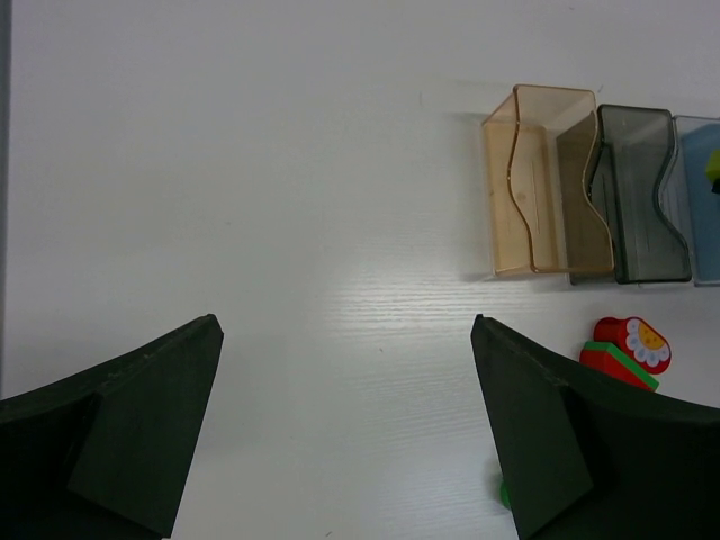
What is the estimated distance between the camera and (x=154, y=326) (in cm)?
33.9

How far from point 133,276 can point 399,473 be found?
0.883ft

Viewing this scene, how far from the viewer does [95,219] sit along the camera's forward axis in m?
0.339

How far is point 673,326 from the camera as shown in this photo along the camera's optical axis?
1.481 feet

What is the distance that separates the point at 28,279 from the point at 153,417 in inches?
11.72

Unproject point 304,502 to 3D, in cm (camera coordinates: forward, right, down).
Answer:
(35.0, -4.8, 18.5)

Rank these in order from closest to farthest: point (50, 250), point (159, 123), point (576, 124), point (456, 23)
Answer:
point (50, 250) < point (159, 123) < point (576, 124) < point (456, 23)

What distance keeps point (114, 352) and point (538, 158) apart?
41.6cm

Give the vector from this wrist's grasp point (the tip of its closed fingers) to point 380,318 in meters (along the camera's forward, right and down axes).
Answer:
(0.233, 0.021, 0.023)

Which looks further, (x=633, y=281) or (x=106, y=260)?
(x=633, y=281)

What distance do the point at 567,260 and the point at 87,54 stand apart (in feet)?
1.511

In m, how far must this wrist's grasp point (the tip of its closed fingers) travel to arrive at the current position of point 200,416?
0.053

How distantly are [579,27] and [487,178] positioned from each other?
21.2cm

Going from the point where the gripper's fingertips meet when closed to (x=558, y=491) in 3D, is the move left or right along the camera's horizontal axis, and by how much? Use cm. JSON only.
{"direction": "right", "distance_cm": 4.5}

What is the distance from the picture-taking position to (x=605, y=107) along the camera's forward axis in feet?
1.268

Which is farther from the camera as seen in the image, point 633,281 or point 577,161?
point 577,161

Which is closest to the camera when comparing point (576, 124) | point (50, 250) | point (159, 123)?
point (50, 250)

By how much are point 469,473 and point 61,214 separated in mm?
395

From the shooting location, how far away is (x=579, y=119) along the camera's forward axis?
0.401m

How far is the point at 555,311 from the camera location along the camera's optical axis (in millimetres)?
422

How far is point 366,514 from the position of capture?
0.360 metres

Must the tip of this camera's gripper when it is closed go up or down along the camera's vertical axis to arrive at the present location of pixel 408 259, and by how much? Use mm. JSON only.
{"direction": "up", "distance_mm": 29}

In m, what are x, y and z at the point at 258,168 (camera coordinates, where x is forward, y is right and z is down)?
(0.373, -0.090, -0.087)

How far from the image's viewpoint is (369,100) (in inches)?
15.88

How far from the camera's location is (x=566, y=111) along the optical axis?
41.1 centimetres

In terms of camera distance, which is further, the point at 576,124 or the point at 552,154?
the point at 552,154

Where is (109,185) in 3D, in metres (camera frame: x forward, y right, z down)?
(0.344, -0.200, -0.067)
